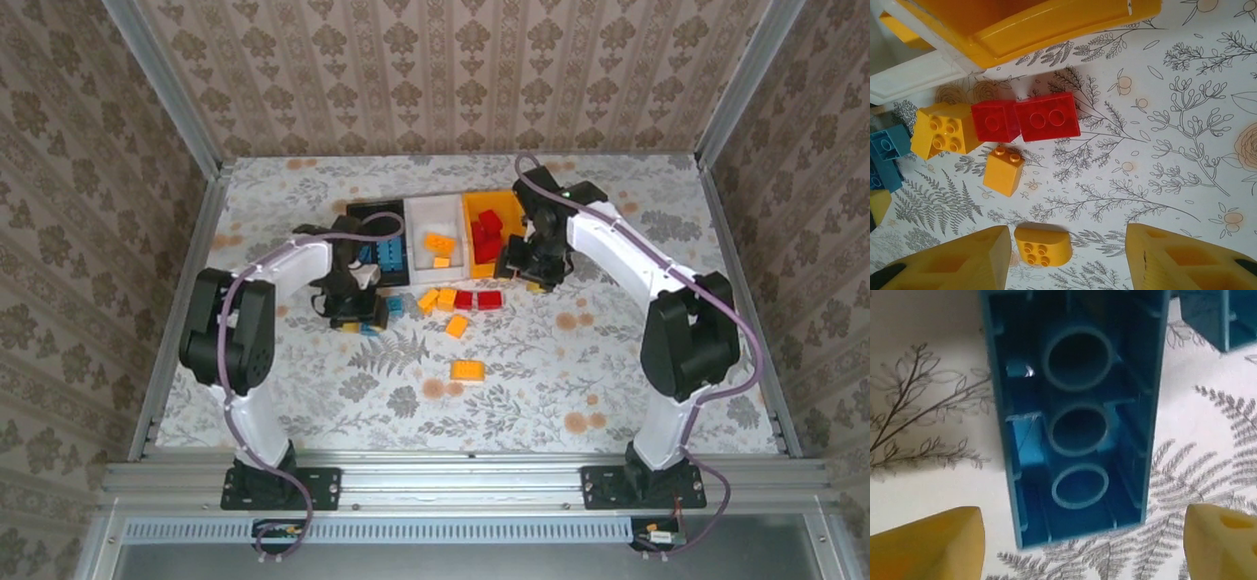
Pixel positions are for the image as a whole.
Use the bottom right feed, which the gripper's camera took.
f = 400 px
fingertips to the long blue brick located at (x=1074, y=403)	1.4 inches.
